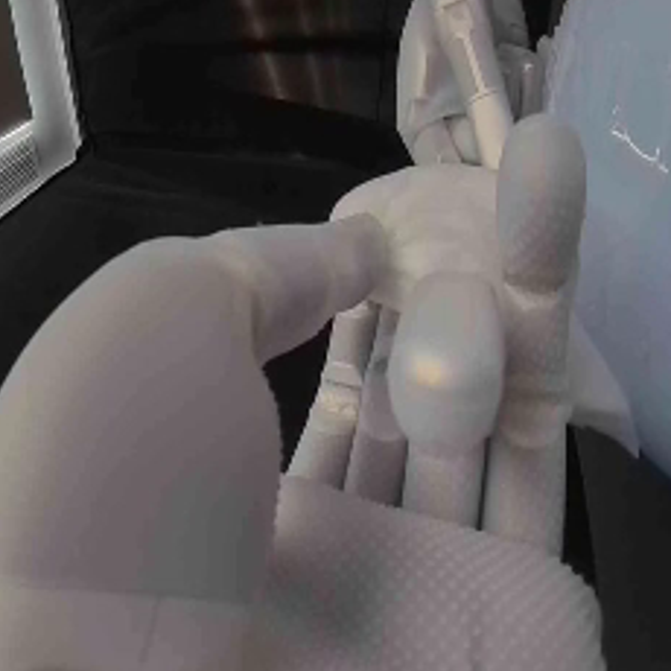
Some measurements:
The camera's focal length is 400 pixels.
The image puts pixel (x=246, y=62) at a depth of 41.8 in.
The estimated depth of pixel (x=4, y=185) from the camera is 42.1 in.
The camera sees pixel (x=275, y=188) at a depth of 46.0 in.
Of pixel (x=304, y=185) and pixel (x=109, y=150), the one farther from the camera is pixel (x=109, y=150).
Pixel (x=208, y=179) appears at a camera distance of 48.3 in.
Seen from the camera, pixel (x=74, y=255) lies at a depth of 38.7 in.
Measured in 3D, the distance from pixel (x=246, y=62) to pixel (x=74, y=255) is 27.6 in.
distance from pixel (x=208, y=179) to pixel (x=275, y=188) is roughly 9.8 in
